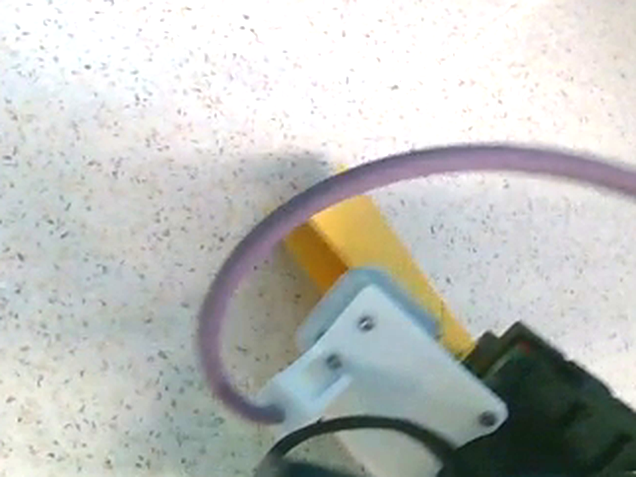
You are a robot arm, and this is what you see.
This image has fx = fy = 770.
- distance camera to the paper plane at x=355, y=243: 368 mm
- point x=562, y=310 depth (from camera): 507 mm
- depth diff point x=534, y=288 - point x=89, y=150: 149 mm
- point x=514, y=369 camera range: 277 mm
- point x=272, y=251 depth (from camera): 388 mm
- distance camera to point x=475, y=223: 487 mm
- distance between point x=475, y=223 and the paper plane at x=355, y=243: 145 mm
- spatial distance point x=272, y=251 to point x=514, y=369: 150 mm
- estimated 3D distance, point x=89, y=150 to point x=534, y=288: 295 mm
